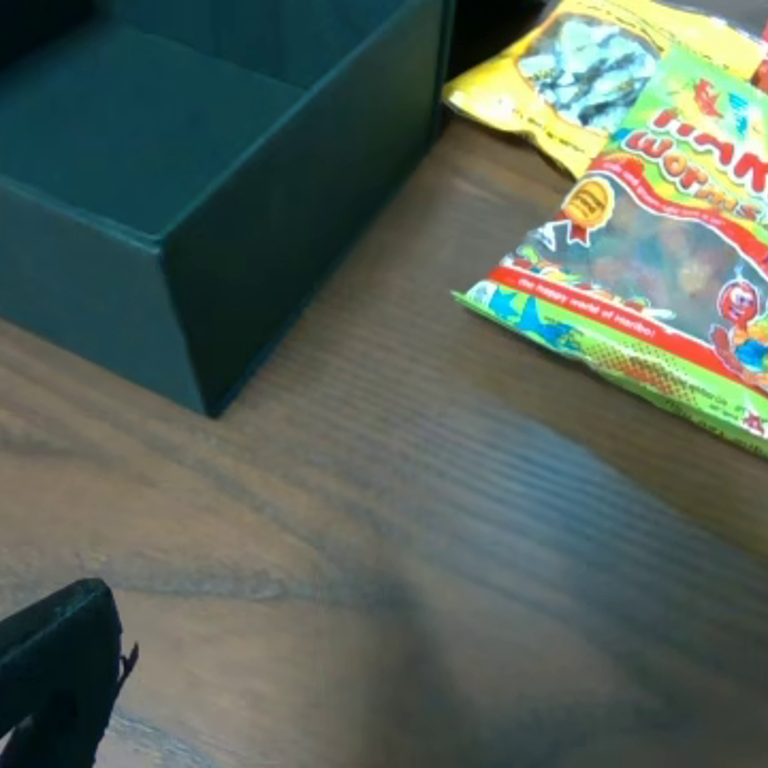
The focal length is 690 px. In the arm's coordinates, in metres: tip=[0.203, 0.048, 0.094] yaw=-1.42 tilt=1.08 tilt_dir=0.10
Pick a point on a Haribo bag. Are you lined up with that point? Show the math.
Haribo bag: pixel (728, 254)
Where the gripper would land if lowered straight down: (400, 760)
Gap right in the image ~ 0.117 m
Gap up in the image ~ 0.171 m
Image right, in the arm's axes = (cos(yaw), sin(yaw)) = (cos(-1.42), sin(-1.42)) = (0.150, -0.989)
Image up, in the arm's axes = (-sin(yaw), cos(yaw)) = (0.989, 0.150)
Move = gap right * image right + gap up * image up = 0.117 * (0.150, -0.989) + 0.171 * (0.989, 0.150) = (0.187, -0.090) m
Goal = tip + move = (0.203, 0.048) + (0.187, -0.090) = (0.390, -0.042) m
Distance to move = sqrt(0.187**2 + (-0.090)**2) = 0.208 m
Lined up (within 0.02 m)? 0.208 >= 0.02, so no
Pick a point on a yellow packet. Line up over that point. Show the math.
Yellow packet: pixel (551, 92)
Where the gripper would land if lowered straight down: (400, 760)
Gap right in the image ~ 0.057 m
Gap up in the image ~ 0.276 m
Image right, in the arm's axes = (cos(yaw), sin(yaw)) = (cos(-1.42), sin(-1.42)) = (0.150, -0.989)
Image up, in the arm's axes = (-sin(yaw), cos(yaw)) = (0.989, 0.150)
Move = gap right * image right + gap up * image up = 0.057 * (0.150, -0.989) + 0.276 * (0.989, 0.150) = (0.282, -0.015) m
Goal = tip + move = (0.203, 0.048) + (0.282, -0.015) = (0.485, 0.033) m
Distance to move = sqrt(0.282**2 + (-0.015)**2) = 0.282 m
Lined up already (within 0.02 m)? 0.282 >= 0.02, so no
